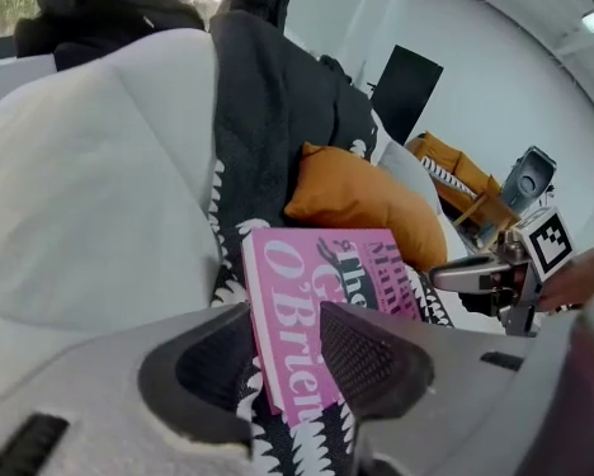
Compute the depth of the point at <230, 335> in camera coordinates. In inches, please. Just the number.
3.0
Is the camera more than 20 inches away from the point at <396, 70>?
yes
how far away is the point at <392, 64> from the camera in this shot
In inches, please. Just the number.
41.4
